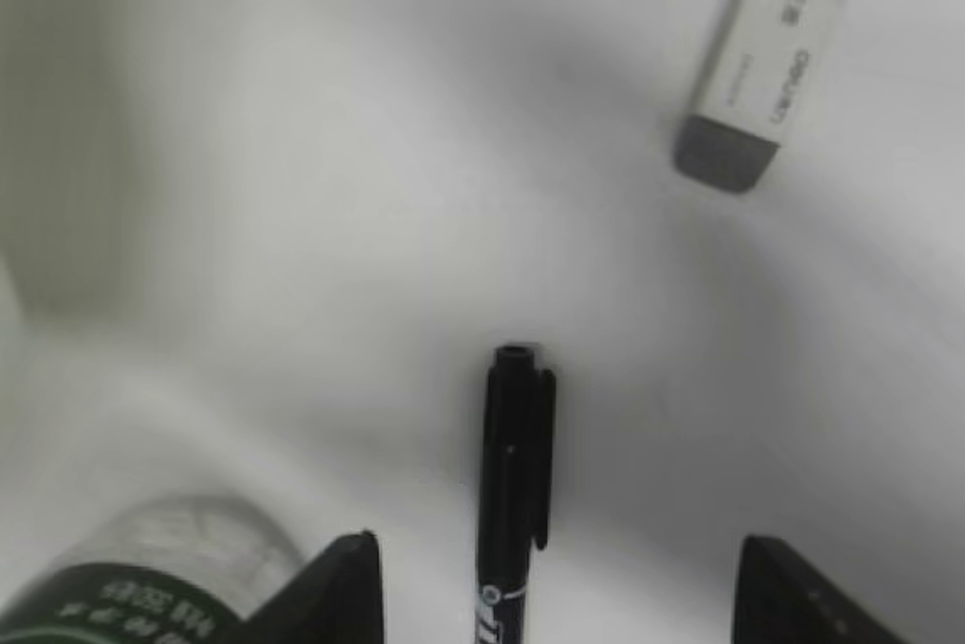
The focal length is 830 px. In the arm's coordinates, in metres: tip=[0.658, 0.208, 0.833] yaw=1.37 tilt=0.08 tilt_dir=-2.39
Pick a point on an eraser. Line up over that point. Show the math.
Eraser: pixel (762, 68)
Spot straight below the gripper: (571, 434)
Error right in the image ≈ 0.032 m
Error up in the image ≈ 0.074 m
Image right, in the arm's axes = (cos(yaw), sin(yaw)) = (cos(1.37), sin(1.37)) = (0.199, 0.980)
Image up, in the arm's axes = (-sin(yaw), cos(yaw)) = (-0.980, 0.199)
Move = error right × image right + error up × image up = 0.032 × (0.199, 0.980) + 0.074 × (-0.980, 0.199) = (-0.066, 0.046) m
Target = tip + move = (0.658, 0.208) + (-0.066, 0.046) = (0.592, 0.254) m
Length of the move = √((-0.066)² + 0.046²) = 0.080 m
Lined up before moving (within 0.02 m)? 0.080 ≥ 0.02, so no
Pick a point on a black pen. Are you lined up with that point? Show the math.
Black pen: pixel (517, 422)
Spot straight below the gripper: (571, 434)
Error right in the image ≈ -0.010 m
Error up in the image ≈ 0.006 m
Image right, in the arm's axes = (cos(yaw), sin(yaw)) = (cos(1.37), sin(1.37)) = (0.199, 0.980)
Image up, in the arm's axes = (-sin(yaw), cos(yaw)) = (-0.980, 0.199)
Move = error right × image right + error up × image up = -0.010 × (0.199, 0.980) + 0.006 × (-0.980, 0.199) = (-0.008, -0.009) m
Target = tip + move = (0.658, 0.208) + (-0.008, -0.009) = (0.650, 0.199) m
Length of the move = √((-0.008)² + (-0.009)²) = 0.012 m
Lined up (within 0.02 m)? 0.012 < 0.02, so yes
